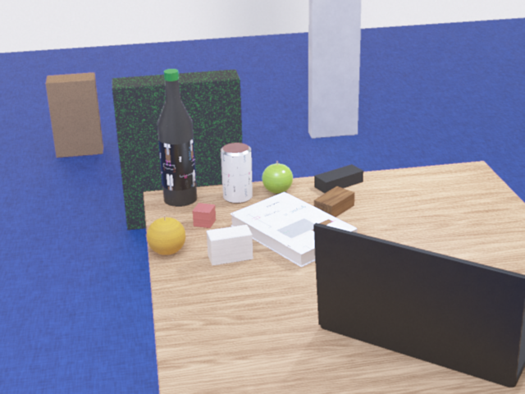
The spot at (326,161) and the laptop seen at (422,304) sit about 2.96 metres from each other.
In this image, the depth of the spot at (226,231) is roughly 1.64 metres.
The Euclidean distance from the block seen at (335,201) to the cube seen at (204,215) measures 0.28 metres.
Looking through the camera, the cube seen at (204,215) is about 1.76 metres away.
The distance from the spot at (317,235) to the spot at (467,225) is 0.54 metres.
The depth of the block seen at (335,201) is 1.79 metres.
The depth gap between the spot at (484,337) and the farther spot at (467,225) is 0.49 metres.
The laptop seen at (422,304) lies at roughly 1.30 metres from the camera.
